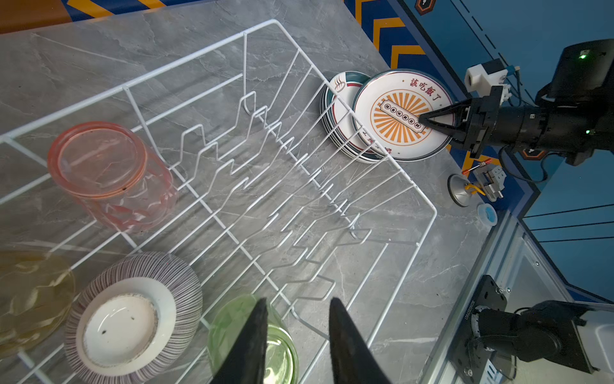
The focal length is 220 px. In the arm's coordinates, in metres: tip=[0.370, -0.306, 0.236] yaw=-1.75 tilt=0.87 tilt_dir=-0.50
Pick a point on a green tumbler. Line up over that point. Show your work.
Green tumbler: at (232, 319)
Going straight down, the gripper lands at: (238, 285)
Error right in the picture ≈ -0.012 m
Error up in the picture ≈ -0.025 m
Picture right, in the arm's axes = (cos(yaw), sin(yaw)) = (cos(-1.75), sin(-1.75)) = (-0.178, -0.984)
Picture up, in the arm's axes = (-sin(yaw), cos(yaw)) = (0.984, -0.178)
Move = error right · picture right + error up · picture up = -0.012 · (-0.178, -0.984) + (-0.025) · (0.984, -0.178) = (-0.022, 0.016) m
Target = tip + move = (0.370, -0.306) + (-0.022, 0.016) = (0.348, -0.290) m
Length of the move = √((-0.022)² + 0.016²) = 0.027 m
Lined up before moving (within 0.02 m)? 0.027 ≥ 0.02, so no
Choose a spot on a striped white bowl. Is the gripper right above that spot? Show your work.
Striped white bowl: at (133, 319)
Going straight down, the gripper lands at: (238, 285)
Error right in the picture ≈ -0.092 m
Error up in the picture ≈ -0.019 m
Picture right, in the arm's axes = (cos(yaw), sin(yaw)) = (cos(-1.75), sin(-1.75)) = (-0.178, -0.984)
Picture up, in the arm's axes = (-sin(yaw), cos(yaw)) = (0.984, -0.178)
Move = error right · picture right + error up · picture up = -0.092 · (-0.178, -0.984) + (-0.019) · (0.984, -0.178) = (-0.002, 0.094) m
Target = tip + move = (0.370, -0.306) + (-0.002, 0.094) = (0.368, -0.212) m
Length of the move = √((-0.002)² + 0.094²) = 0.094 m
Lined up (within 0.02 m)? 0.094 ≥ 0.02, so no
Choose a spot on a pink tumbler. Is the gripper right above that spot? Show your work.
Pink tumbler: at (109, 173)
Going straight down, the gripper lands at: (238, 285)
Error right in the picture ≈ -0.121 m
Error up in the picture ≈ 0.085 m
Picture right, in the arm's axes = (cos(yaw), sin(yaw)) = (cos(-1.75), sin(-1.75)) = (-0.178, -0.984)
Picture up, in the arm's axes = (-sin(yaw), cos(yaw)) = (0.984, -0.178)
Move = error right · picture right + error up · picture up = -0.121 · (-0.178, -0.984) + 0.085 · (0.984, -0.178) = (0.105, 0.104) m
Target = tip + move = (0.370, -0.306) + (0.105, 0.104) = (0.475, -0.202) m
Length of the move = √(0.105² + 0.104²) = 0.148 m
Lined up (within 0.02 m)? 0.148 ≥ 0.02, so no
